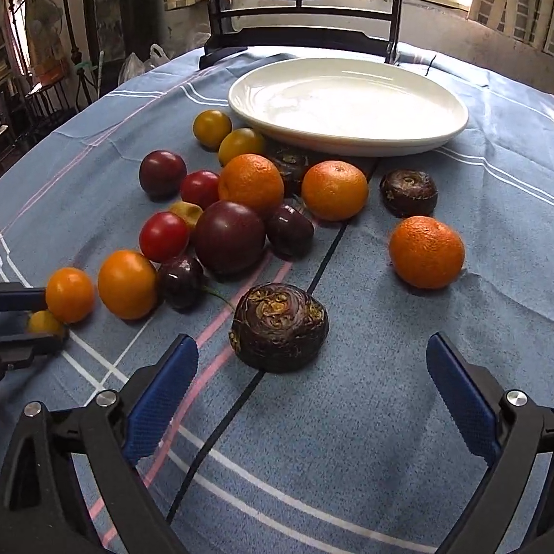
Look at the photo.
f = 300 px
Question: If the gripper traveled in a straight line from the camera to each object, which trip would be shorter, the dark wrinkled fruit at (x=280, y=327) or the yellow fruit at (x=242, y=141)?
Answer: the dark wrinkled fruit

Question: In a depth image where larger numbers mean farther from the camera, which would have the larger value, the yellow fruit at (x=242, y=141) or the dark wrinkled fruit at (x=280, y=327)?
Answer: the yellow fruit

